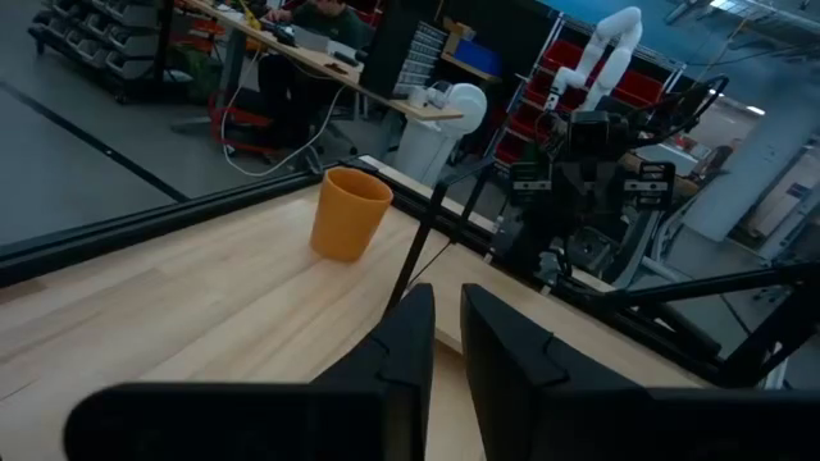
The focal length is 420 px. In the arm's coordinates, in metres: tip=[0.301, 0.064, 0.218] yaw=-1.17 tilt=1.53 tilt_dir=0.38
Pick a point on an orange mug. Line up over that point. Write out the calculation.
Orange mug: pixel (340, 210)
Where the gripper would land: below the picture
Error right in the picture ≈ -0.046 m
Error up in the picture ≈ 0.373 m
Picture right, in the arm's axes = (cos(yaw), sin(yaw)) = (cos(-1.17), sin(-1.17)) = (0.390, -0.921)
Picture up, in the arm's axes = (-sin(yaw), cos(yaw)) = (0.921, 0.390)
Move = error right × picture right + error up × picture up = -0.046 × (0.390, -0.921) + 0.373 × (0.921, 0.390) = (0.326, 0.188) m
Goal = tip + move = (0.301, 0.064) + (0.326, 0.188) = (0.627, 0.252) m
Distance to move = √(0.326² + 0.188²) = 0.376 m
Already lined up (within 0.02 m)? 0.376 ≥ 0.02, so no
